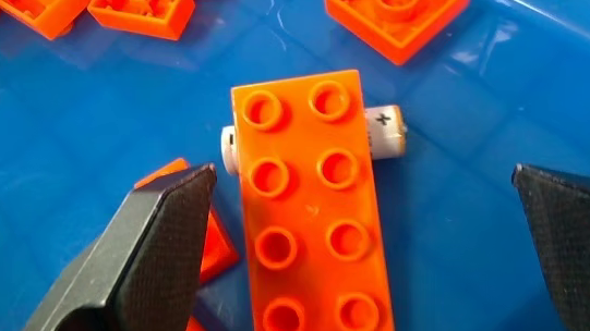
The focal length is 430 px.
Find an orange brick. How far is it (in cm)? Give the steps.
Location: (310, 207)
Edge pixels: (244, 222), (377, 206)
Size in the image = sqrt((377 - 244)**2 + (222 - 206)**2) = 134 px
Actual size ~ 3.0 cm
Depth = focal length * actual size / size in the image = 430 * 3.0 / 134 = 9.6 cm
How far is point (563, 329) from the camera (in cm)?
9.5
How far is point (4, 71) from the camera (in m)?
0.155
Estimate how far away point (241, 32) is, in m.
0.144
